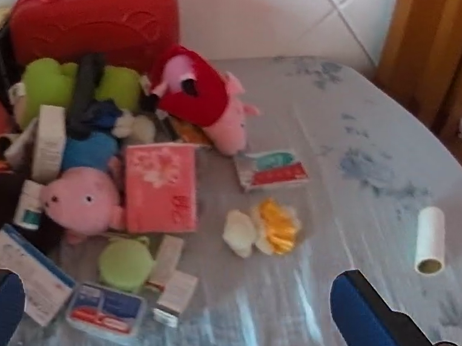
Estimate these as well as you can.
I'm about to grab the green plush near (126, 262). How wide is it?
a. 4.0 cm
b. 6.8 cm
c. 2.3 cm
b. 6.8 cm
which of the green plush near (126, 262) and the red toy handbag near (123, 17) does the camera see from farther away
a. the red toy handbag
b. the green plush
a. the red toy handbag
